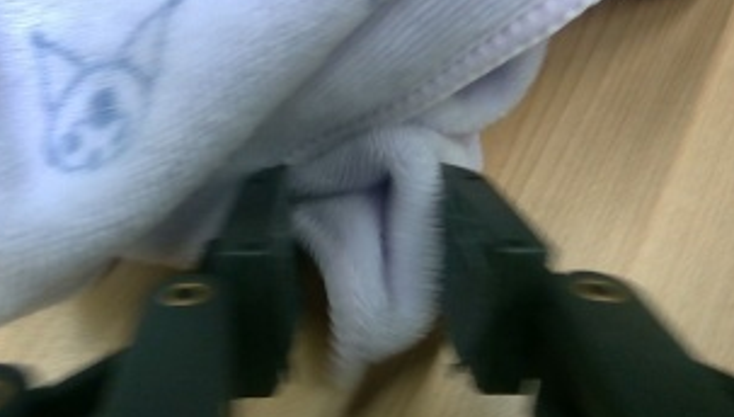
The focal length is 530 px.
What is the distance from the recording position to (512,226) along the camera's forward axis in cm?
7.9

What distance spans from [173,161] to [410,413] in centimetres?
6.4

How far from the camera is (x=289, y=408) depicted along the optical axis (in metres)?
0.100

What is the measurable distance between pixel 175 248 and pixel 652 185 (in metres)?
0.105

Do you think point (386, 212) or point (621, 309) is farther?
point (386, 212)

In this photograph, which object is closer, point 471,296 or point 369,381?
point 471,296

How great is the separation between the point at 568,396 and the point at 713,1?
0.130 meters

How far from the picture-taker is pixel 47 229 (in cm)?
7.5

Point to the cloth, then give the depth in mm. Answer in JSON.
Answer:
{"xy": [381, 255], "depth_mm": 95}

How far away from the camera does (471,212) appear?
0.083 metres

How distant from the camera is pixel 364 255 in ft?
0.307

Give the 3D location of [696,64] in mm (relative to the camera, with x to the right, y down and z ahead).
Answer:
(82, -36, 138)

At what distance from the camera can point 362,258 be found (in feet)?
0.306

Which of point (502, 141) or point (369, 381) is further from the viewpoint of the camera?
point (502, 141)

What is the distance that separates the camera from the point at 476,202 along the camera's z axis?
8.6 cm

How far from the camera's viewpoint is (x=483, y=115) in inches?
4.22

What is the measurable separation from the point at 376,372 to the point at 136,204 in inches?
2.20

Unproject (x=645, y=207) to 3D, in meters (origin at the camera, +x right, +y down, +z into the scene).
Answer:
(0.062, 0.000, 0.122)
